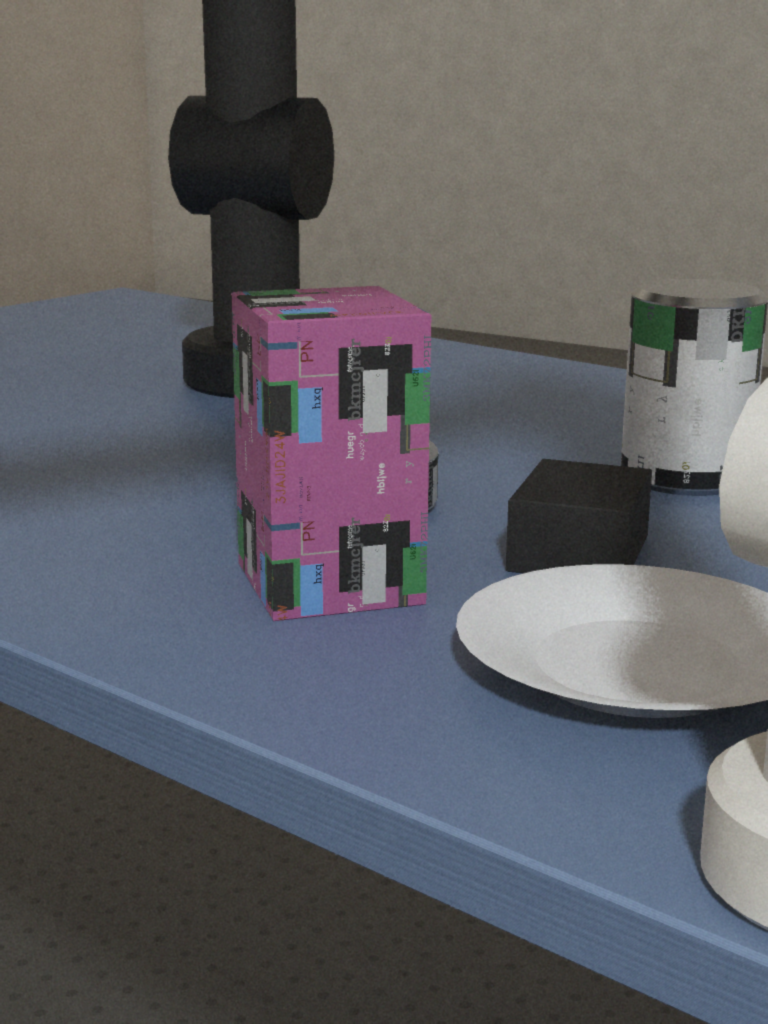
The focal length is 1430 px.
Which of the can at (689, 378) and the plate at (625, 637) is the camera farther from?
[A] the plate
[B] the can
B
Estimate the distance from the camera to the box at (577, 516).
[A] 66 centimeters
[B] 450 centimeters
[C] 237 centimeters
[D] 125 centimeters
A
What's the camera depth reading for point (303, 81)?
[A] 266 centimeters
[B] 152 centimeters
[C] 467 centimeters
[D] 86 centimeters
C
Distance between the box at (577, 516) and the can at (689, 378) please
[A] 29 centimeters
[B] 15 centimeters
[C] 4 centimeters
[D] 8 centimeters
B
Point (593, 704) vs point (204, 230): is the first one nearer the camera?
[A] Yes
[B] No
A
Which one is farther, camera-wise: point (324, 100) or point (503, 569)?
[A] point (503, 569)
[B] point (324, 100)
B
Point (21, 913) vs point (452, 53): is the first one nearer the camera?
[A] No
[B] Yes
B
